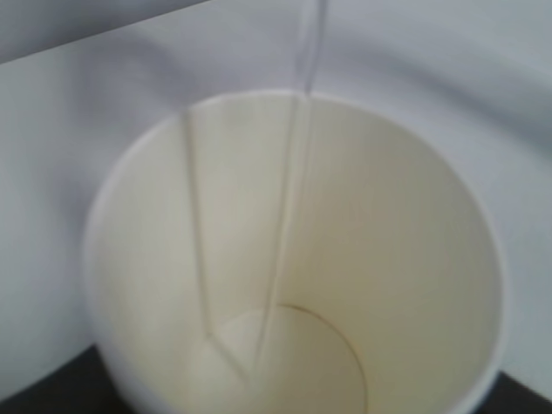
- Less than 0.15 m from the camera: is that where point (x=296, y=77) is?
A) No
B) Yes
- A)
- Depth estimate for point (x=37, y=154), please.
A) 0.26 m
B) 0.16 m
- A)
- Point (x=379, y=98) is how far from the camera?
A) 0.17 m
B) 0.35 m
- B)
- Which one is closer to the lens, point (x=529, y=44) or point (x=128, y=57), in this image?
A) point (x=529, y=44)
B) point (x=128, y=57)
- B)
- Of the two, point (x=541, y=242) and point (x=340, y=20), which one is farther back?
A) point (x=340, y=20)
B) point (x=541, y=242)
- A)
